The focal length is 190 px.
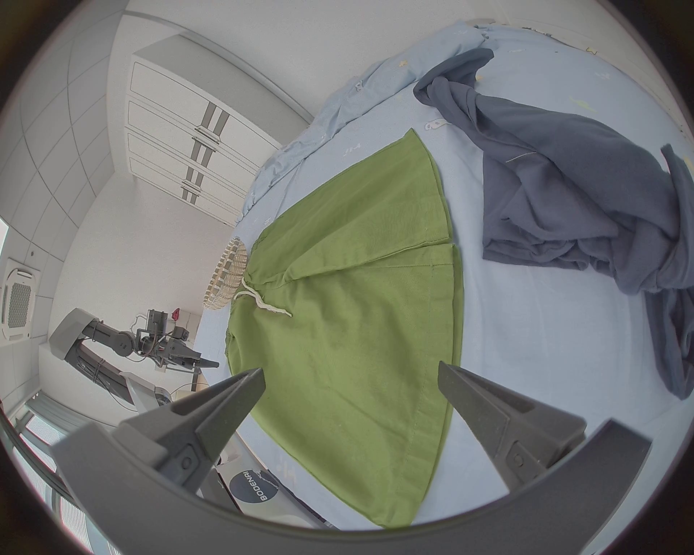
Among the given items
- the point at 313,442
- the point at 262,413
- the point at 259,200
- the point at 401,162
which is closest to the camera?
the point at 313,442

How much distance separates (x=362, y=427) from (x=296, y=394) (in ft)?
0.354

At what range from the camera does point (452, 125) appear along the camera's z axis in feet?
0.701

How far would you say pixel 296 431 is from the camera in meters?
0.181

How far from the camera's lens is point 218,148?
3.751 feet

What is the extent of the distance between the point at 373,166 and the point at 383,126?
0.168m

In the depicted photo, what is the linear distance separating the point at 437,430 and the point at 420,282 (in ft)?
0.411

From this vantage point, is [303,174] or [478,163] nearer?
[478,163]

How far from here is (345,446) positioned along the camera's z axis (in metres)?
0.147

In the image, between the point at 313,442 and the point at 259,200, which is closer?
the point at 313,442

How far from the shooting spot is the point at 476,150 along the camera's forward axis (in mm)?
174

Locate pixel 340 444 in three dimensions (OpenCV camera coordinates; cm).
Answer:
(-0.6, 16.7, 15.0)

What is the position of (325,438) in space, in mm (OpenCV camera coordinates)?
(-22, 172, 162)

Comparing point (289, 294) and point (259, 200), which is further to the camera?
point (259, 200)

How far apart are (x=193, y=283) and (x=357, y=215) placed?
3.467 meters

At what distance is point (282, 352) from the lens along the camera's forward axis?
26.5 centimetres

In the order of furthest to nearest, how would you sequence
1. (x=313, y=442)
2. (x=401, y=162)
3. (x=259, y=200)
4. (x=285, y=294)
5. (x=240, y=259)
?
(x=259, y=200) → (x=240, y=259) → (x=285, y=294) → (x=401, y=162) → (x=313, y=442)

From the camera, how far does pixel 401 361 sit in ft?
0.495

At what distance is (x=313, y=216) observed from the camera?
33.3 centimetres

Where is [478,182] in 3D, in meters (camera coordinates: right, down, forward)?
(0.142, -0.103, 0.162)

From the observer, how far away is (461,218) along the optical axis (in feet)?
0.542

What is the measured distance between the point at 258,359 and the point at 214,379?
375 millimetres

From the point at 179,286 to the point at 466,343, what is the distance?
3626mm
